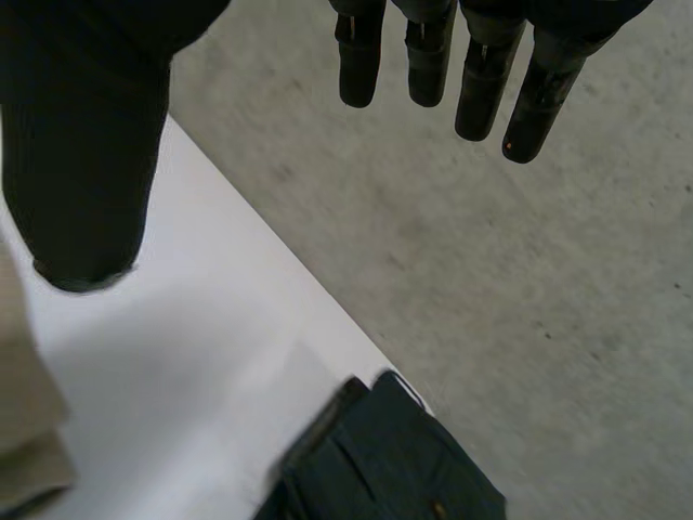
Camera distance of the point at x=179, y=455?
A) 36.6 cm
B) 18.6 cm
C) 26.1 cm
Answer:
C)
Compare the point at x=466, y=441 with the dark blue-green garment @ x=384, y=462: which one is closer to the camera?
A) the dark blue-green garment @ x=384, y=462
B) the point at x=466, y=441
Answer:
A)
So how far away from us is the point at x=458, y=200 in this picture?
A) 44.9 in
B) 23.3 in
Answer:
B)
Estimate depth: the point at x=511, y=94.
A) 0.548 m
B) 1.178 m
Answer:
A)
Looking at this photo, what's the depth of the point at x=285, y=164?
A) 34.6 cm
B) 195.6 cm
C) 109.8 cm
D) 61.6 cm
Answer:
D)
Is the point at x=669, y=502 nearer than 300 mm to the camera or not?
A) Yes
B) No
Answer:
B)
